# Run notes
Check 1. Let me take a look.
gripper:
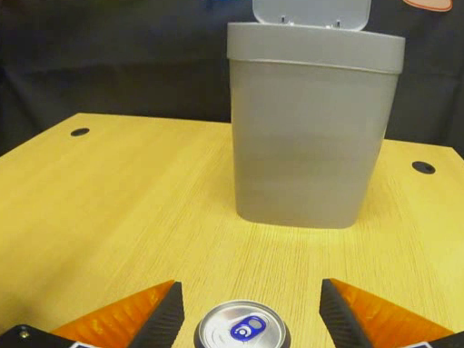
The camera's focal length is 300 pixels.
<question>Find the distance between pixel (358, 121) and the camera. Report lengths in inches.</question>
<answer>11.5 inches.</answer>
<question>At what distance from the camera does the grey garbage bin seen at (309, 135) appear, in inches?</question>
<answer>12.5 inches.</answer>
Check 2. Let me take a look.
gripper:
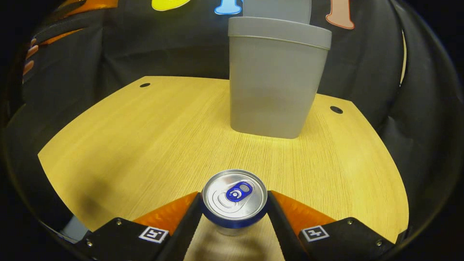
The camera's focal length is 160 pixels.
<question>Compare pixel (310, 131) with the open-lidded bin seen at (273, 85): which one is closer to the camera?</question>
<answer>The open-lidded bin seen at (273, 85).</answer>
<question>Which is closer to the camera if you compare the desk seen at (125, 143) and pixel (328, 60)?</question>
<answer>The desk seen at (125, 143).</answer>
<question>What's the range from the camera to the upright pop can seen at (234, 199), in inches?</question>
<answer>4.9 inches.</answer>
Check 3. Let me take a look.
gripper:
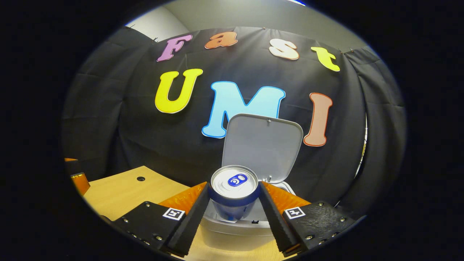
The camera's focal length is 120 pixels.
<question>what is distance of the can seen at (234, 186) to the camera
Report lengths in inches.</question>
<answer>4.8 inches.</answer>
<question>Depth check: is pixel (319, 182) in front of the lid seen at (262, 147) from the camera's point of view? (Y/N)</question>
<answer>N.</answer>
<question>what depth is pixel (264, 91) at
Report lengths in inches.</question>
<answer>18.3 inches.</answer>
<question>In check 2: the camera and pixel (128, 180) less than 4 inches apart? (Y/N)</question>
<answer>N.</answer>
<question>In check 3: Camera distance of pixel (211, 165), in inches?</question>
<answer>20.9 inches.</answer>
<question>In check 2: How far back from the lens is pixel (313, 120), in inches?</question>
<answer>16.3 inches.</answer>
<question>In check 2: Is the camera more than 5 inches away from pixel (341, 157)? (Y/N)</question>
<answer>Y.</answer>
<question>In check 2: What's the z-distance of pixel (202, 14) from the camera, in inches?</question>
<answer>19.3 inches.</answer>
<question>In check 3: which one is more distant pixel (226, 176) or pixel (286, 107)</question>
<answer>Pixel (286, 107).</answer>
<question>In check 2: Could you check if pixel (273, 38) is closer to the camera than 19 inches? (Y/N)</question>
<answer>Y.</answer>
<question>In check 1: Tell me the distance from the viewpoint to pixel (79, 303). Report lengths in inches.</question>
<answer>10.6 inches.</answer>
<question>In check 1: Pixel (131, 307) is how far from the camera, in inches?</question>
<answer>4.5 inches.</answer>
